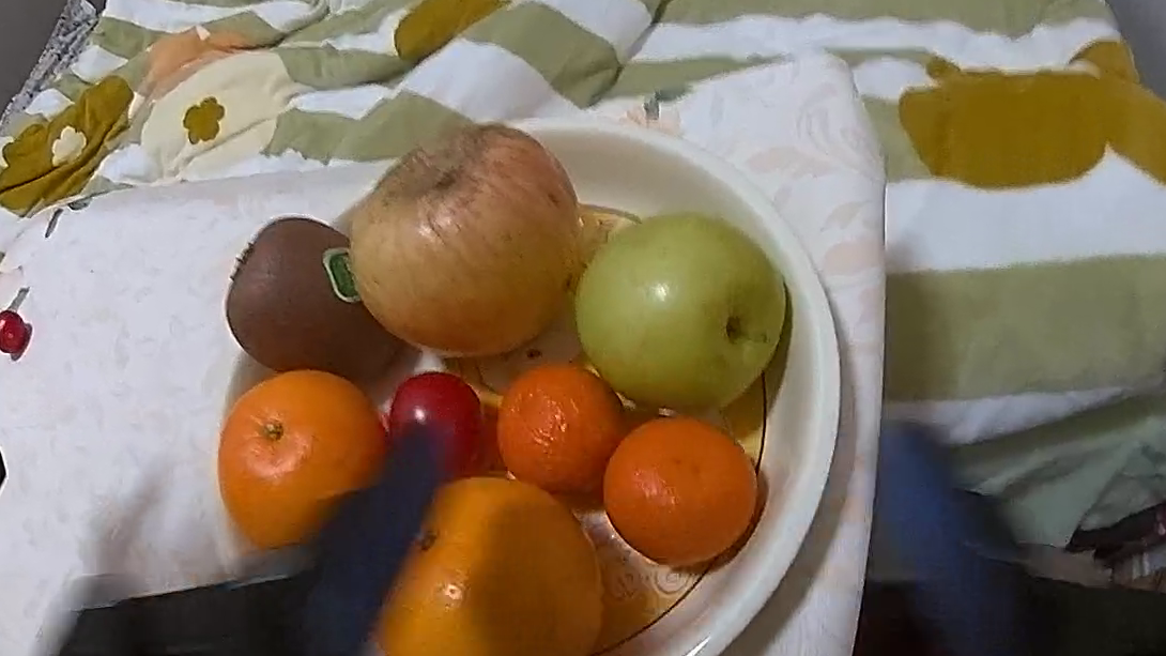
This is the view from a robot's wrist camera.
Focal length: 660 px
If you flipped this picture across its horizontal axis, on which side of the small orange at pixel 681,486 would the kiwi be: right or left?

left

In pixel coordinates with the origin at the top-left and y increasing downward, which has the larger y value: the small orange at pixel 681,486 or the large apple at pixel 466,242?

the small orange

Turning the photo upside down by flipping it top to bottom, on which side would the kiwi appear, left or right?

left

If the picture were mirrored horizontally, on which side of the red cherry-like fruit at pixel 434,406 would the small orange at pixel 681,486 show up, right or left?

left

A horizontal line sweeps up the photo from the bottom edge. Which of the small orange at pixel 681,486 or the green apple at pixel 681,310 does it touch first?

the small orange

